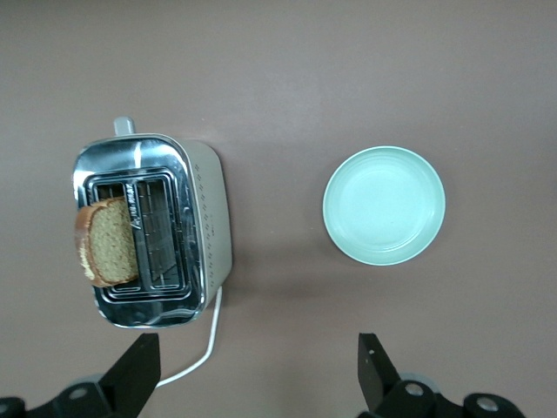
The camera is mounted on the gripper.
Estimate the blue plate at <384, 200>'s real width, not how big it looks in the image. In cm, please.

20.0 centimetres

